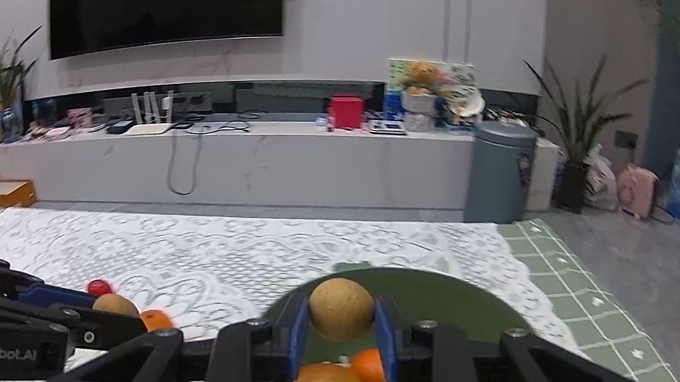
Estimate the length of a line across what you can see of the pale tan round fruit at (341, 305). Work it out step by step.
Real size ≈ 2.2 cm
Edges: (341, 278), (341, 342)
Size in pixels = 342 - 278 = 64 px
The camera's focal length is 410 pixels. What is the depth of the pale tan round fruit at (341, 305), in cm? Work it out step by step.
Distance = focal length · real size / size in pixels = 410 · 2.2 / 64 = 14.1 cm
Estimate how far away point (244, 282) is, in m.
0.457
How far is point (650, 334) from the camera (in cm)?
92.3
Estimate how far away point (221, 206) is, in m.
1.695
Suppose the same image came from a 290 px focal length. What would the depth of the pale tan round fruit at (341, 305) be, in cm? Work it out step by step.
Distance = focal length · real size / size in pixels = 290 · 2.2 / 64 = 10.0 cm
